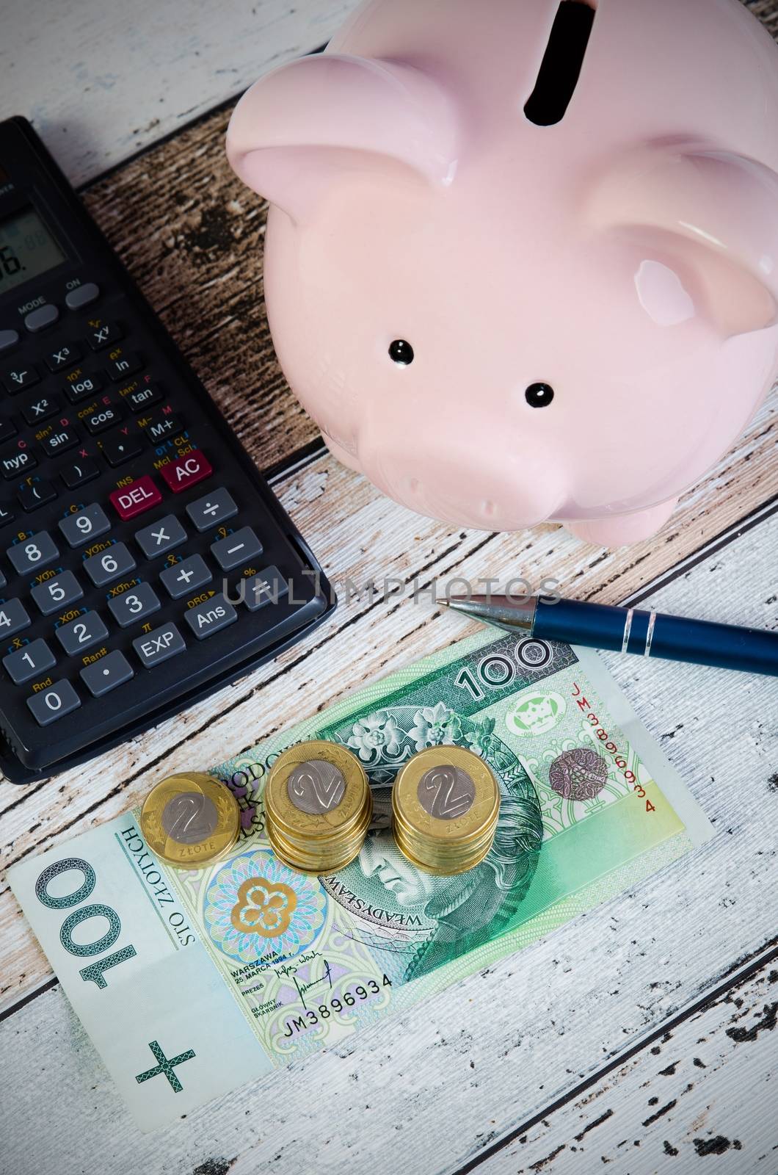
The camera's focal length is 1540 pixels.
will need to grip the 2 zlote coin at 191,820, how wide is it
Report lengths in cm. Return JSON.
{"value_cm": 2}
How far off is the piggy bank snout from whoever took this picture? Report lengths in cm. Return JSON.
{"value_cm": 29}
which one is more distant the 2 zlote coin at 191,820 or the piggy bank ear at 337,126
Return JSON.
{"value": "2 zlote coin"}
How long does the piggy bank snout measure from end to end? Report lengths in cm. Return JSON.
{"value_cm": 4}
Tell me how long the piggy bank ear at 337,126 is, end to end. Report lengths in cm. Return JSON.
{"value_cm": 4}
